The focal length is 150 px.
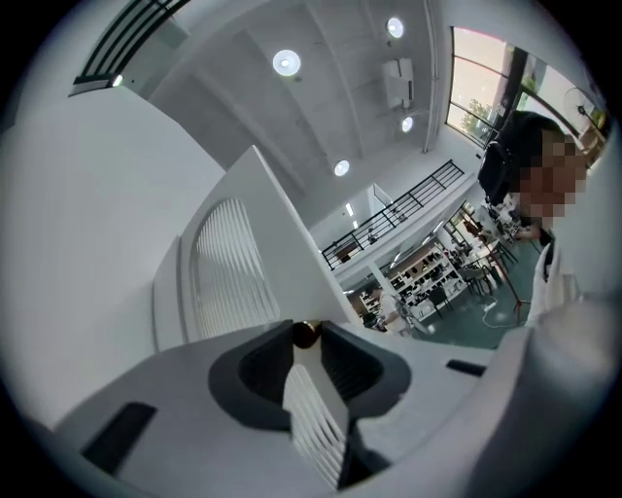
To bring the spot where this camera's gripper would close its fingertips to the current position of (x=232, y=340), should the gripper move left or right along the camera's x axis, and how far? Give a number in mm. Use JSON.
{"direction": "left", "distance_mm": 53}

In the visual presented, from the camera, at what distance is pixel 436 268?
393.6 cm

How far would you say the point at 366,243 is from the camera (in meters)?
5.25

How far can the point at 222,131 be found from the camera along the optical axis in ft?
9.04

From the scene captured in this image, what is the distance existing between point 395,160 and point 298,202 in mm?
4409

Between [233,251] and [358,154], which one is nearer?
[233,251]

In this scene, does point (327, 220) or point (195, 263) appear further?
point (327, 220)

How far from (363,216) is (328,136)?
3.80 meters

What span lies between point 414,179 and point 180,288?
22.624 ft

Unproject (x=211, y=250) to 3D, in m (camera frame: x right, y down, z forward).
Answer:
(-0.173, 0.002, 0.228)

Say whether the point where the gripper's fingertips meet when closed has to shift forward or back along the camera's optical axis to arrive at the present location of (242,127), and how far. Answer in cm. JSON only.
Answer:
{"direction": "forward", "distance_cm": 279.6}

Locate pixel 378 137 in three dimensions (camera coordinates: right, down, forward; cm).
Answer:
(253.4, -417.7, 438.9)

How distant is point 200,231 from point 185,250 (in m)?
0.07

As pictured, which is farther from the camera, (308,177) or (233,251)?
(308,177)

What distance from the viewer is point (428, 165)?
4433 millimetres

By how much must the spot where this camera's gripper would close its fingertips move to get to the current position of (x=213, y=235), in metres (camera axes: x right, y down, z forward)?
(-0.181, -0.078, 0.124)

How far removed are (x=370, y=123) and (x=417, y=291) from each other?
19.001 feet

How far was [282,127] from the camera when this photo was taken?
331.8 centimetres

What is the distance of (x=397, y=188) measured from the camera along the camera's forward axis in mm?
5042

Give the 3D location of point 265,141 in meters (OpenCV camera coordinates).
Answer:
(-1.247, -3.026, 3.462)

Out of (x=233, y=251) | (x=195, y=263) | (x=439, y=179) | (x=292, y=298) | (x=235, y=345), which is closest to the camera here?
(x=235, y=345)

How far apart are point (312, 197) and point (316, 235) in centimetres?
169.5

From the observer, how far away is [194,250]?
0.843 feet

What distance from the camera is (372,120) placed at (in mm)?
3750

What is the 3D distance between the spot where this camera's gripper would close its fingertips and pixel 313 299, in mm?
22

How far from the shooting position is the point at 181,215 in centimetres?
59.2

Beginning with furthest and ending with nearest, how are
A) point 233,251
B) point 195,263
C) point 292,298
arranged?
point 195,263 → point 233,251 → point 292,298
